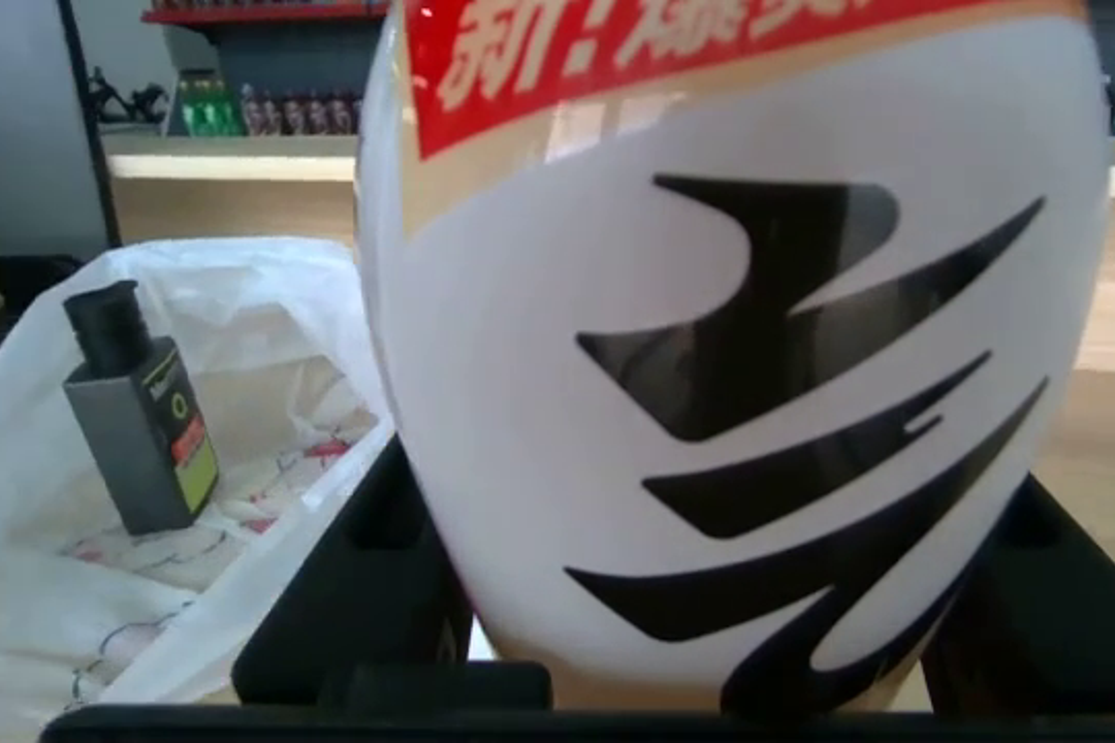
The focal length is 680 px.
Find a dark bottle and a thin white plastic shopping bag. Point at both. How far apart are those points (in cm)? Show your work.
Dark bottle: pixel (126, 389), depth ≈ 36.2 cm
Thin white plastic shopping bag: pixel (118, 616), depth ≈ 33.7 cm
Offset in the image plane ≈ 11.5 cm
Depth offset = 36.2 − 33.7 = 2.5 cm
Distance = √(offset in the image plane² + depth offset²) = √(11.5² + 2.5²) = 11.8 cm
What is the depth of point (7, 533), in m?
0.380
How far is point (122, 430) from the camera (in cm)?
36.8
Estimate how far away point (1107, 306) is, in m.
0.521
